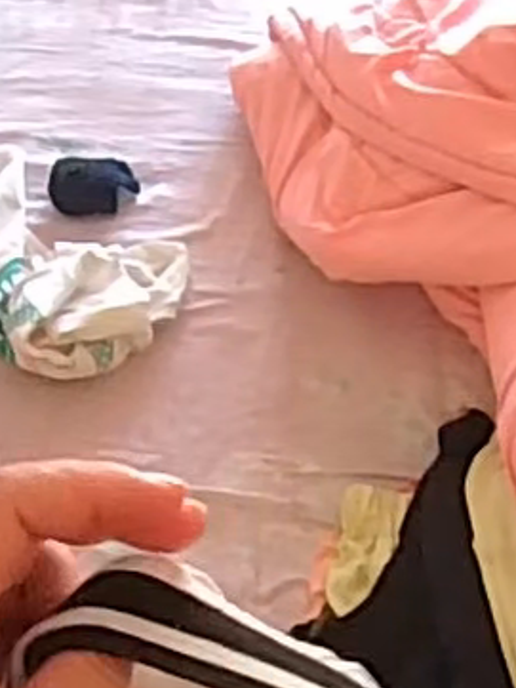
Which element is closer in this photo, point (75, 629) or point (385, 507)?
point (75, 629)

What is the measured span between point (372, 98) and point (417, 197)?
112mm

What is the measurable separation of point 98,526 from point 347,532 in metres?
0.760

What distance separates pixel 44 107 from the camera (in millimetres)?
1333

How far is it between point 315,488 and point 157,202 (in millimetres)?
356

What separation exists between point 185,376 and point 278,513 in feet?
0.519

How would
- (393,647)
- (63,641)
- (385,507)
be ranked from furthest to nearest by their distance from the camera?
1. (385,507)
2. (393,647)
3. (63,641)

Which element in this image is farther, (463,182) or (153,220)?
(153,220)

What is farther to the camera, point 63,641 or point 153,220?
point 153,220

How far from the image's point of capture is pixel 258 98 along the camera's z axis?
1.269 meters

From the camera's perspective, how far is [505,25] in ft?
3.661

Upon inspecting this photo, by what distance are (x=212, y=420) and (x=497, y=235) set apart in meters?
0.304

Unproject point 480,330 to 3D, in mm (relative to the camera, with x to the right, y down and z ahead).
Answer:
(202, -14, 1134)

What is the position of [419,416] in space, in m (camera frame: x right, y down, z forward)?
(0.145, 0.064, 1.131)

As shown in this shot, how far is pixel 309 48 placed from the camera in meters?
1.236

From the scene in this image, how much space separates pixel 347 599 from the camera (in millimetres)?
994

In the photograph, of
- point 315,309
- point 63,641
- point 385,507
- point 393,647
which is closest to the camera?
point 63,641

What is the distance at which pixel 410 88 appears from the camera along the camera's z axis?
112.1cm

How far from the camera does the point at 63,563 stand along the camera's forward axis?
33.1 centimetres

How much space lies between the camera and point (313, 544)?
3.460 feet

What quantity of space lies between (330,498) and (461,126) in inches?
13.70

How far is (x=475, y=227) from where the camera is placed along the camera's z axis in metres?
1.091

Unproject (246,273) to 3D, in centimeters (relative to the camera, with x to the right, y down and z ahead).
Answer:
(-1.1, -7.0, 120.5)
